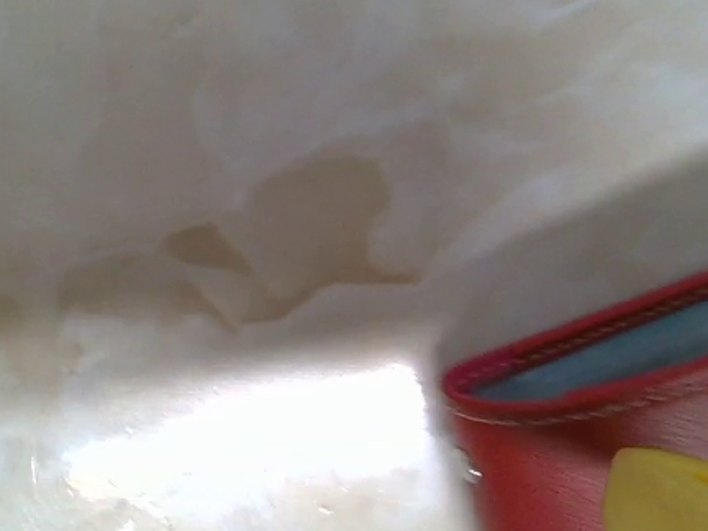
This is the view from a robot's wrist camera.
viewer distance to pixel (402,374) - 125 mm
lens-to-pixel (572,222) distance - 127 mm
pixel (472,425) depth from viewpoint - 117 mm
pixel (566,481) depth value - 112 mm
